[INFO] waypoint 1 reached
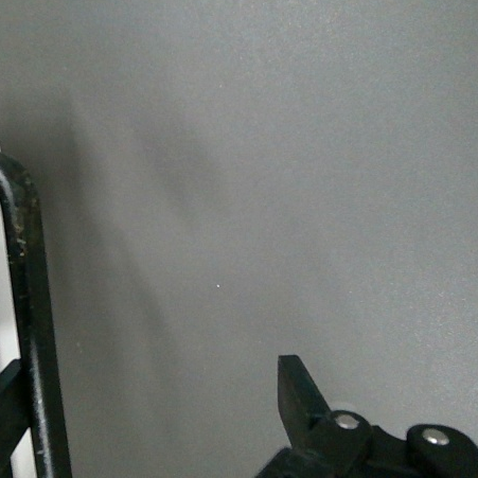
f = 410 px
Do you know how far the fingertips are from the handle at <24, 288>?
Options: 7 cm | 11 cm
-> 7 cm
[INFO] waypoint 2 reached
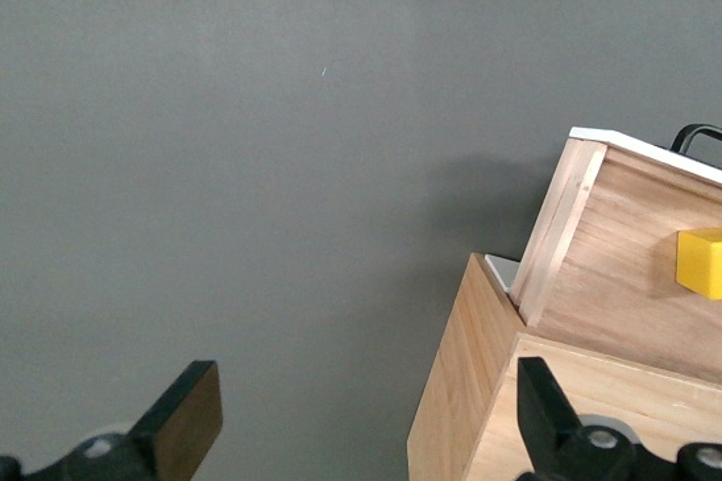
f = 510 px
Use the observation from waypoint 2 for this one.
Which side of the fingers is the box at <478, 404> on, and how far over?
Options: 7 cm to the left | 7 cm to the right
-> 7 cm to the right
